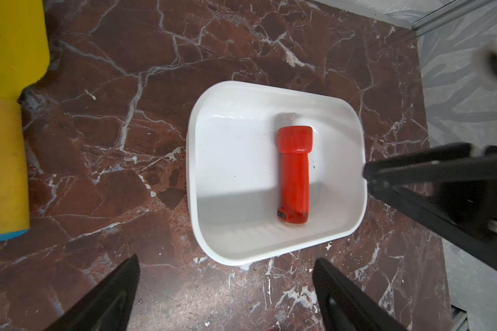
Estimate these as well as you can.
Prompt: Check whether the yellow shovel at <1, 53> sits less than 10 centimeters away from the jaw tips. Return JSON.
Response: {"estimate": false}

